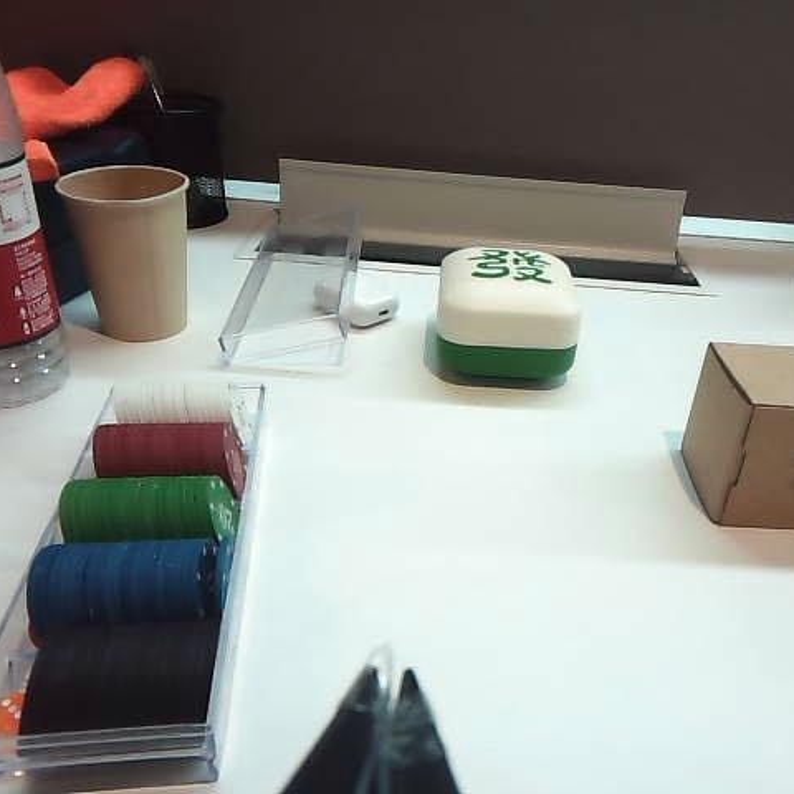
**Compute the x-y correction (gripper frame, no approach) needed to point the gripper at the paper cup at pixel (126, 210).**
left: 7.2 inches; down: 1.4 inches

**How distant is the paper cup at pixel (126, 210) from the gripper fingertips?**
roughly 15.9 inches

